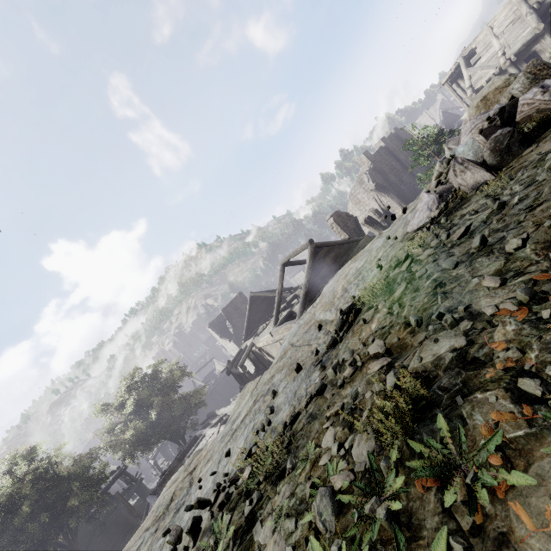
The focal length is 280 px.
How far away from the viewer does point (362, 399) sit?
1739 millimetres

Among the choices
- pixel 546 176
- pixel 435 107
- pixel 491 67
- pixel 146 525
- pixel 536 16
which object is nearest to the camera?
pixel 546 176

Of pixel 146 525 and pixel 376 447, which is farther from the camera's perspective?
pixel 146 525

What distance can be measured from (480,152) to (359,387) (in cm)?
344

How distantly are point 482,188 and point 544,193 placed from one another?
116cm

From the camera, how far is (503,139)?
288cm

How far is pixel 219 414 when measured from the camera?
22.2 meters

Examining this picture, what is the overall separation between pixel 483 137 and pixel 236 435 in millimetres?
4844

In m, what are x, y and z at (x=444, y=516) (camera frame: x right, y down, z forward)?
(0.55, 0.78, 0.89)

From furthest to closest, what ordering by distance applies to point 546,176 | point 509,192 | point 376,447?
point 509,192, point 546,176, point 376,447

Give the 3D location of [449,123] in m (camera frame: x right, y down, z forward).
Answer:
(29.76, -25.94, 47.03)

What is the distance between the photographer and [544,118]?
9.68ft

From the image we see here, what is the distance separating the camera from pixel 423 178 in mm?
21188

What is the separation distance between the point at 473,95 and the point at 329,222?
15296mm

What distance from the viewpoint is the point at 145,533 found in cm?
314

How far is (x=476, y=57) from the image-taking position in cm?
2364

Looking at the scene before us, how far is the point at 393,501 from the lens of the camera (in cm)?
102

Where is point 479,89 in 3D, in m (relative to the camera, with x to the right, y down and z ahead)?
(16.71, -15.30, 22.61)

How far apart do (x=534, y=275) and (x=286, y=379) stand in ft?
9.29

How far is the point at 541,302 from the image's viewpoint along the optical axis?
1243 mm

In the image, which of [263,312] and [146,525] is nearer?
[146,525]

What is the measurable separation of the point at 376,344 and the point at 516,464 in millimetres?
1220

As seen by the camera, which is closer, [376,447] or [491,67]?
[376,447]
